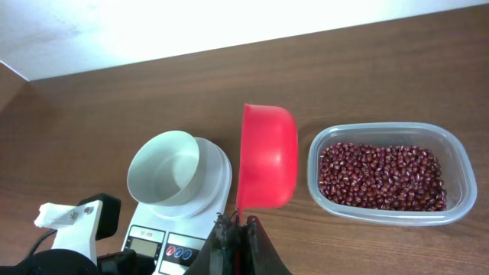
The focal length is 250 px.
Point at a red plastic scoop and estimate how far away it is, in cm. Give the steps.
Position in the image: (267, 180)
Edges: (240, 160), (297, 164)
Size in the image = √((297 − 240)² + (164 − 160)²) = 57 px
Physical size ≈ 2.4 cm
Depth = focal length × physical size / size in the image = 250 × 2.4 / 57 = 10.5 cm
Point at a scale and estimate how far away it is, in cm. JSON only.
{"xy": [169, 230], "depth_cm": 37.2}
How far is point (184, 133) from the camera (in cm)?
38.3
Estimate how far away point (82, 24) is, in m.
0.651
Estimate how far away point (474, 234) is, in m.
0.276
